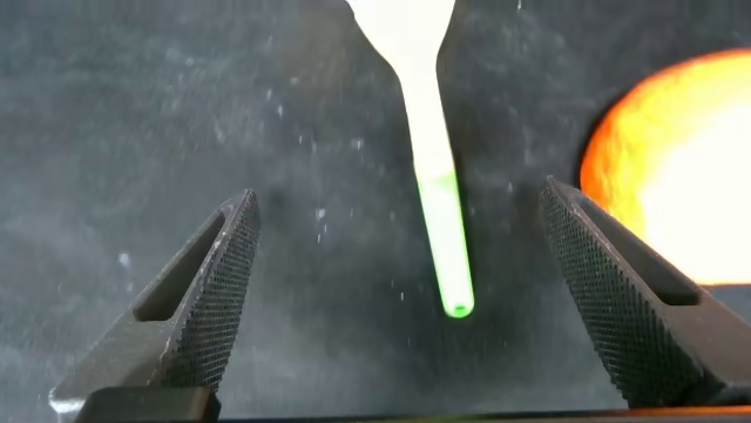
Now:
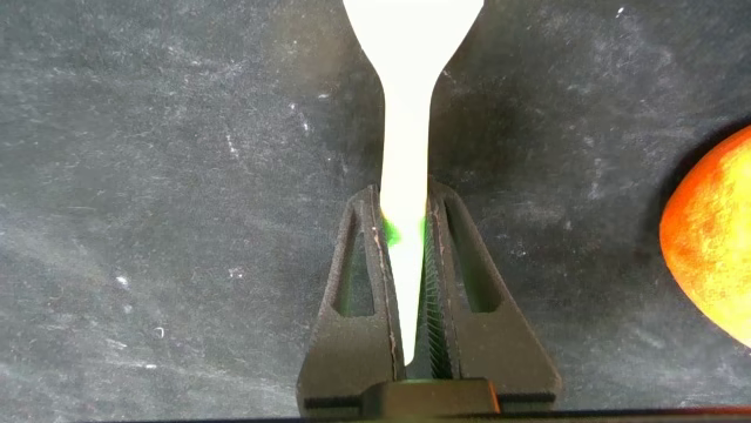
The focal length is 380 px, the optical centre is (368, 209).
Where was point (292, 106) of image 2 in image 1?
[269, 93]
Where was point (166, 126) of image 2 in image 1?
[163, 117]
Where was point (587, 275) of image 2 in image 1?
[530, 232]
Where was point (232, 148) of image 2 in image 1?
[219, 134]
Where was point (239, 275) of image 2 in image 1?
hidden
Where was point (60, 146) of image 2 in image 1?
[72, 139]
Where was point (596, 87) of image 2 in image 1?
[510, 66]
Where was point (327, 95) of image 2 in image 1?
[297, 82]
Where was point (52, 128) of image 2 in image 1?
[65, 124]
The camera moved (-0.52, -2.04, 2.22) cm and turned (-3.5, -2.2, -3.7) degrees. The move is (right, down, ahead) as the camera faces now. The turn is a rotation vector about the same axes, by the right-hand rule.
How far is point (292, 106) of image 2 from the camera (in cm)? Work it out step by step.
In image 1: (269, 93)
Lens distortion: small
With the camera's turn undone = (269, 93) rotated by (3.5, 2.2, 3.7) degrees = (291, 62)
Parallax in y = 62 - 106 = -44 px
Pixels from centre = 62 - 209 = -147 px
Depth = (focal length * move down - pixels from centre * move ahead) / parallax = (380 * (-2.04) - (-147) * 2.22) / (-44) = (-775.2 - (-326.34)) / (-44) = -448.86 / (-44) = 10.2 cm
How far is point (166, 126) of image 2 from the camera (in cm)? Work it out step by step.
In image 1: (163, 117)
Lens distortion: small
With the camera's turn undone = (163, 117) rotated by (3.5, 2.2, 3.7) degrees = (185, 81)
Parallax in y = 81 - 126 = -45 px
Pixels from centre = 81 - 209 = -128 px
Depth = (focal length * move down - pixels from centre * move ahead) / parallax = (380 * (-2.04) - (-128) * 2.22) / (-45) = (-775.2 - (-284.16)) / (-45) = -491.04 / (-45) = 10.9 cm
